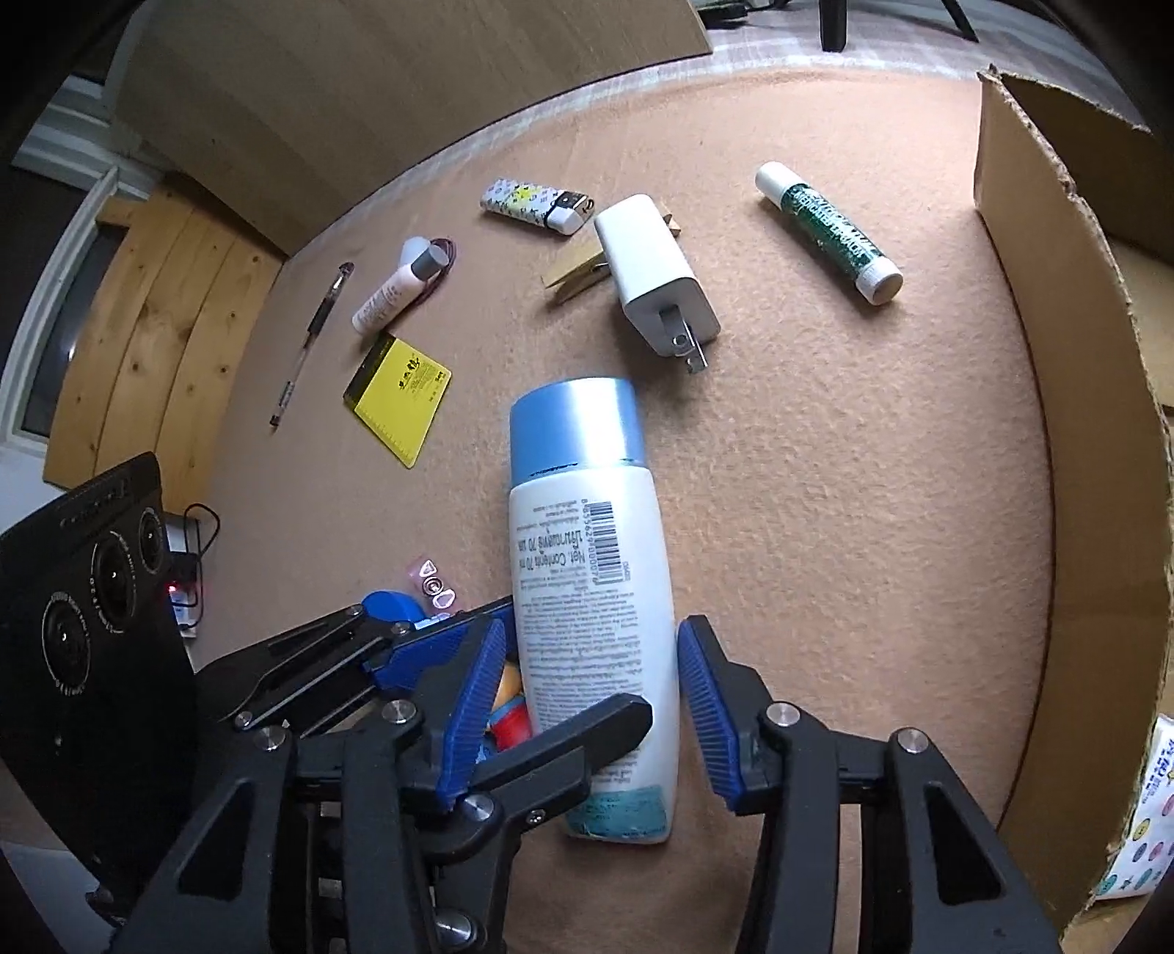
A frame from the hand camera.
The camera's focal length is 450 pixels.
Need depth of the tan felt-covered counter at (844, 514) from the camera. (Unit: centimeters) 11.3 cm from the camera.
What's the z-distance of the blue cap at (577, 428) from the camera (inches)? 5.0 in from the camera.
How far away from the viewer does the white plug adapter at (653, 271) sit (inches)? Looks like 4.6 in.
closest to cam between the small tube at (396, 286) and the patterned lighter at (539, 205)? The patterned lighter is closer.
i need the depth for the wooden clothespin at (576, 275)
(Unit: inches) Around 6.5 in.
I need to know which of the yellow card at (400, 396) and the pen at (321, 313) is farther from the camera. That's the pen.
